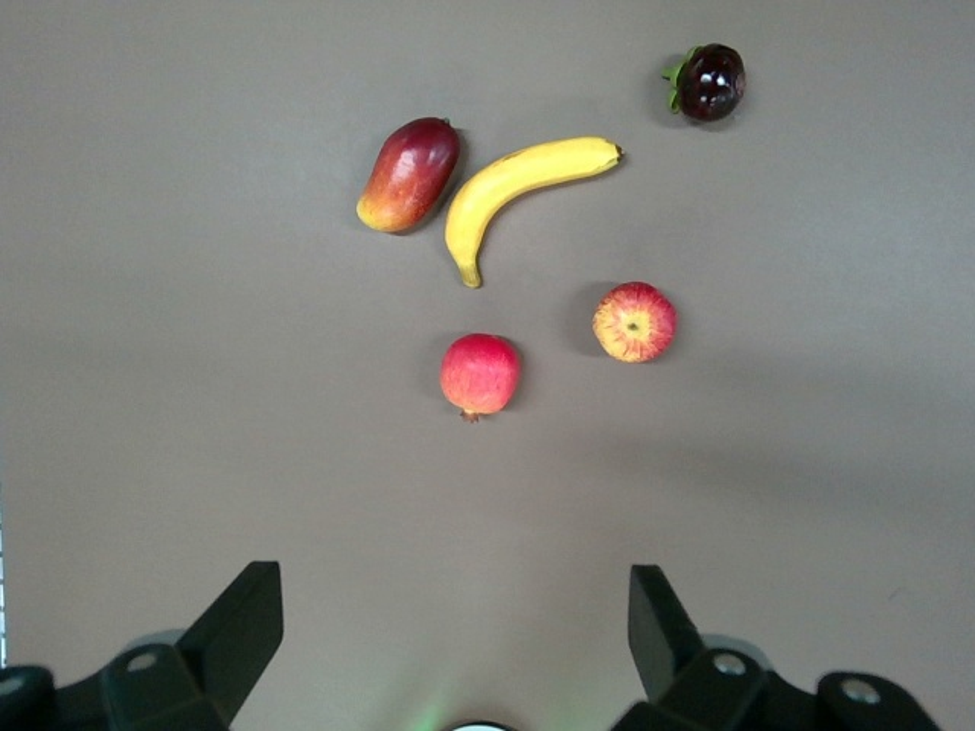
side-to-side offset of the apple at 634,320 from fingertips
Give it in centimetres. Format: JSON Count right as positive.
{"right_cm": 13.6}
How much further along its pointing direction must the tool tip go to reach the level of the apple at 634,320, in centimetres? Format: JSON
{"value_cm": 37.1}
